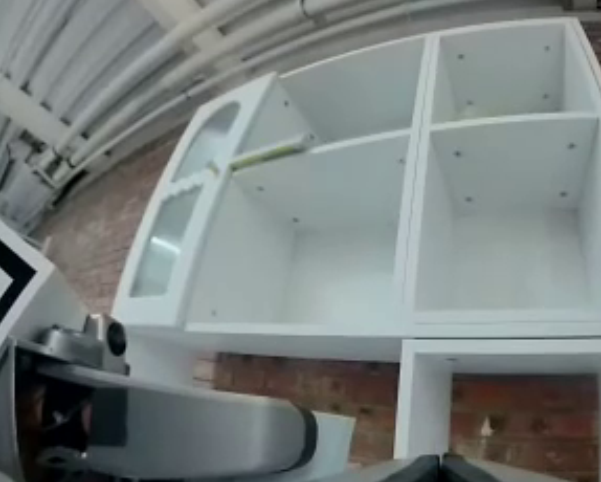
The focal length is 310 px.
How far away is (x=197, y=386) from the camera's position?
35.04 inches

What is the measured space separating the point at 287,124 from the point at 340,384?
0.647 m

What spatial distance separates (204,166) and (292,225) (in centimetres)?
24.2

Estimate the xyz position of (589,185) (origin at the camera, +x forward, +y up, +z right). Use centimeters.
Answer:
(36.5, 11.3, 44.1)

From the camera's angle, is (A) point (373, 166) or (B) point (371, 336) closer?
(B) point (371, 336)

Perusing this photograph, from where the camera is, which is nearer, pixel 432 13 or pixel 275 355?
pixel 275 355

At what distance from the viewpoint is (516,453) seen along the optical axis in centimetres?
39.1

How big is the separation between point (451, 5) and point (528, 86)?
688mm

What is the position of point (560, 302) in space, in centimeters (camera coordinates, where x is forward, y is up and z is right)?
(40.8, -9.7, 43.3)

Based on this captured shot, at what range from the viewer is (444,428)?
423 mm

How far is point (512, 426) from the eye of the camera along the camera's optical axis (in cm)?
41.7

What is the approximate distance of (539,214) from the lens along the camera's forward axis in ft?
1.639

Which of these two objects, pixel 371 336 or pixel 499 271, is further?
pixel 499 271

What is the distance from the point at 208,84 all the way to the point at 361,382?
1.620 meters

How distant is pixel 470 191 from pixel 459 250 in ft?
0.393

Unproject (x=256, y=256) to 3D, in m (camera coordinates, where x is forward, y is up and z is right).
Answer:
(0.728, -0.033, -0.095)

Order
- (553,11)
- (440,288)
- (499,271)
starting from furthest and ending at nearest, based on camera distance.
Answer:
(553,11) → (499,271) → (440,288)

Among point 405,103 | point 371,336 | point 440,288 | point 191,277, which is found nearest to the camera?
point 371,336

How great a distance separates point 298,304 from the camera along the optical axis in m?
0.747

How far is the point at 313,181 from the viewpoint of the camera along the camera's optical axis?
644 mm

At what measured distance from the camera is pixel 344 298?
0.680 metres

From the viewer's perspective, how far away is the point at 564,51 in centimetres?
45.1

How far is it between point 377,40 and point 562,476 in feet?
5.228
